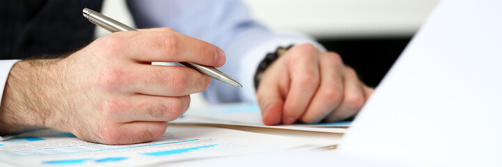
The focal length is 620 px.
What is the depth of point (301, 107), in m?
0.546
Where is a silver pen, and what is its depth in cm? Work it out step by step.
Position in the image: (124, 27)
Edges: (82, 10), (241, 85)
Size in the image = √((241 - 82)² + (85 - 10)²) = 176 px
Actual size ≈ 12.9 cm
Depth = focal length × actual size / size in the image = 620 × 12.9 / 176 = 45.4 cm
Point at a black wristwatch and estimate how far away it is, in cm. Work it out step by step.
Position in the image: (267, 63)
Edges: (254, 85), (291, 44)
Size in the image = √((291 - 254)² + (85 - 44)²) = 55 px
Actual size ≈ 5.8 cm
Depth = focal length × actual size / size in the image = 620 × 5.8 / 55 = 65.4 cm
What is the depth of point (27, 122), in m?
0.471
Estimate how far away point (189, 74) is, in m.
0.437
